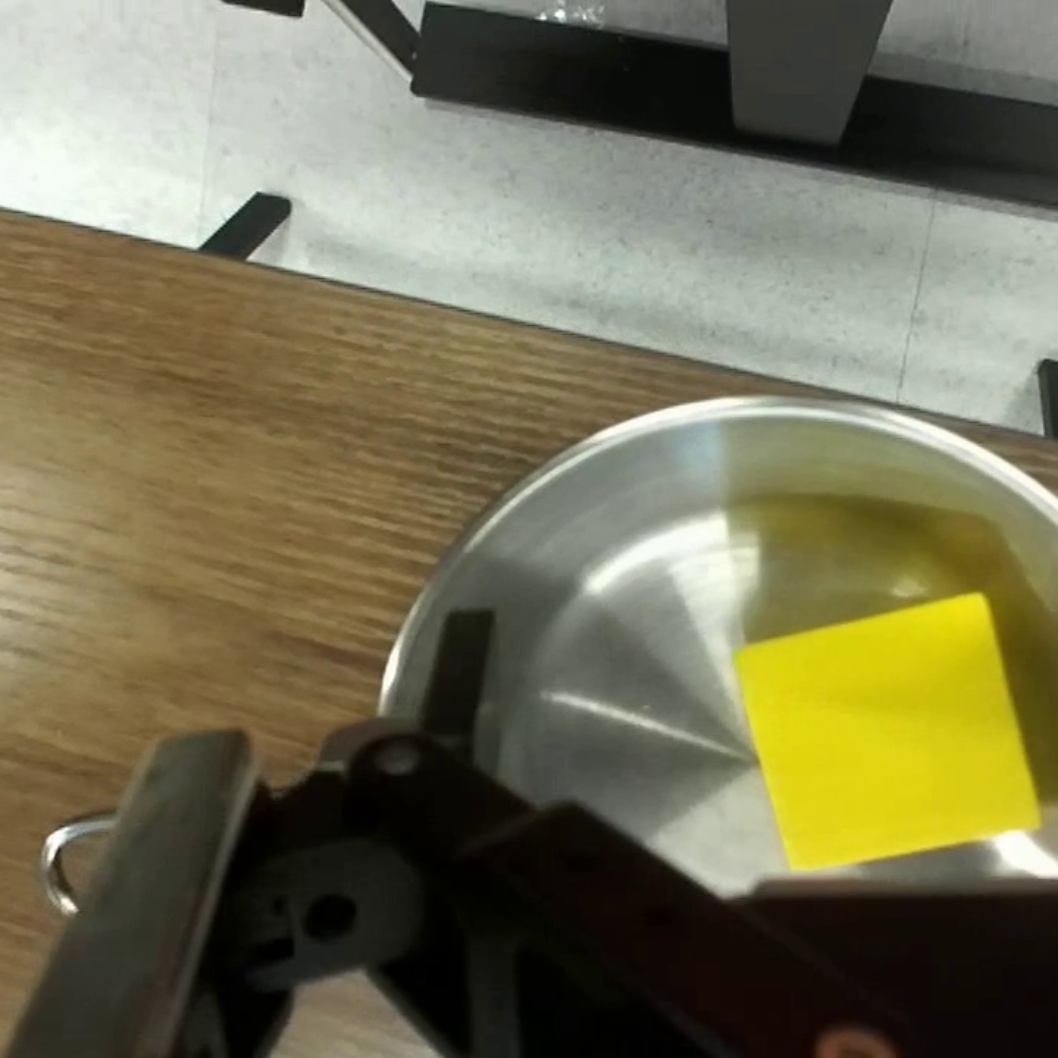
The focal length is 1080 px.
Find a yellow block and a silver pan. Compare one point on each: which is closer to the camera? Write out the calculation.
Yellow block: at (889, 733), depth: about 17.4 cm
Silver pan: at (588, 610), depth: about 20.0 cm
Depths: 17.4 < 20.0
Closer: yellow block
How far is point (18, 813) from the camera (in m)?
0.23
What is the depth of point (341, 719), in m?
0.22
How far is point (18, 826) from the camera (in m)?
0.23
